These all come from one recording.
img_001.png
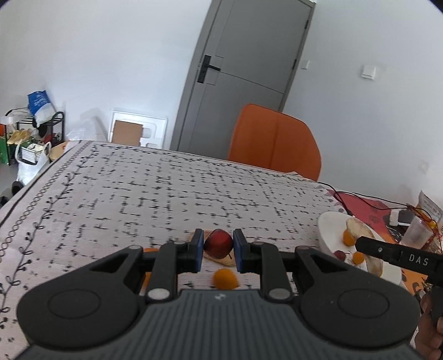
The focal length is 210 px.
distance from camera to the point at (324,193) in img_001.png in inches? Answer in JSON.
{"estimate_in": 20.9}
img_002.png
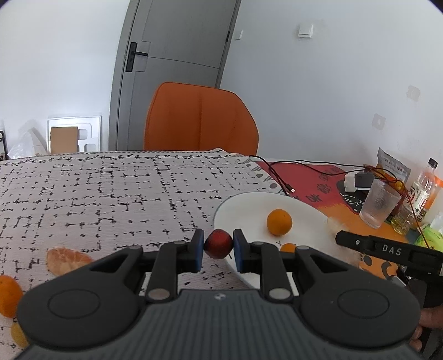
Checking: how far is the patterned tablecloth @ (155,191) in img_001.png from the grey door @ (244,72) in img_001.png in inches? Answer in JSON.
{"estimate_in": 59.9}
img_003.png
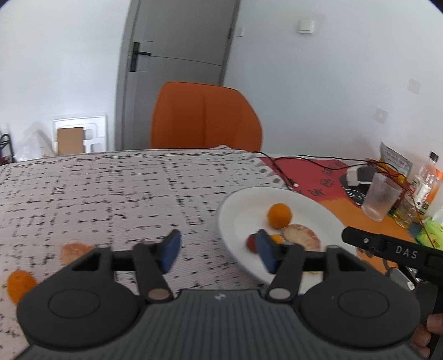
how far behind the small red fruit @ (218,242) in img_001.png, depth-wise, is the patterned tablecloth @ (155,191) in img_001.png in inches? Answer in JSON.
{"estimate_in": 7.6}
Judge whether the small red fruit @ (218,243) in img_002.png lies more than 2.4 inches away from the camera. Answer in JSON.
{"estimate": true}
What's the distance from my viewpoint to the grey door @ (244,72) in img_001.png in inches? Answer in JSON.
{"estimate_in": 58.8}
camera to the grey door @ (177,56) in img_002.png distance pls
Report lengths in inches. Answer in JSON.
{"estimate_in": 52.8}
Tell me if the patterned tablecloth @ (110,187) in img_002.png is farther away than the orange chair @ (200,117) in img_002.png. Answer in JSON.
{"estimate": false}
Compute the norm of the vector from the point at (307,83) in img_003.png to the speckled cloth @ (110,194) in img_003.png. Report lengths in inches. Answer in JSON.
{"estimate_in": 39.7}
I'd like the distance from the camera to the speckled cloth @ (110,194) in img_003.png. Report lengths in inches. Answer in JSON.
{"estimate_in": 11.7}
